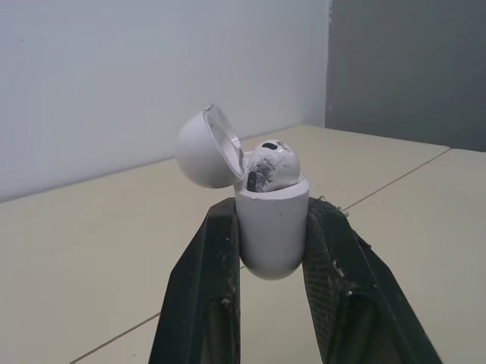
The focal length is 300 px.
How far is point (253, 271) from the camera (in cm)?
8.4
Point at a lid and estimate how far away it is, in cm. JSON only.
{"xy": [208, 152], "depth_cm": 6.9}
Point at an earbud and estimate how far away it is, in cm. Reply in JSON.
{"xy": [274, 166], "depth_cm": 7.6}
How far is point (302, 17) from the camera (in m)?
0.846
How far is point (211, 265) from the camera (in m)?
0.062
